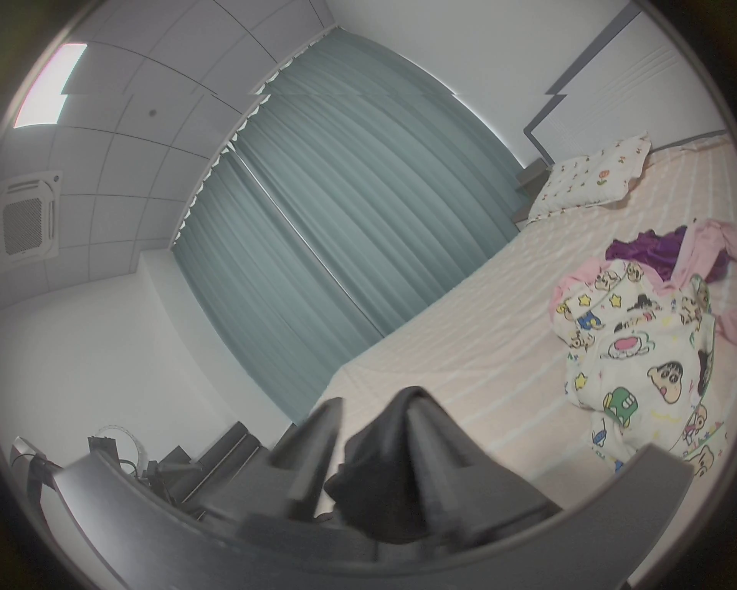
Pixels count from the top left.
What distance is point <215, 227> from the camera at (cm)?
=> 176.7 centimeters
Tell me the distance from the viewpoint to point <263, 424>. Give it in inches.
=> 71.8 inches
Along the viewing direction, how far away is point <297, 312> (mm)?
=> 1745 millimeters
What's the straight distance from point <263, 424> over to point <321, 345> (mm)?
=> 1235 millimeters
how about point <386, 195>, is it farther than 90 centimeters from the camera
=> Yes
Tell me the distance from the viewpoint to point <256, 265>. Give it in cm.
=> 173.6 centimeters
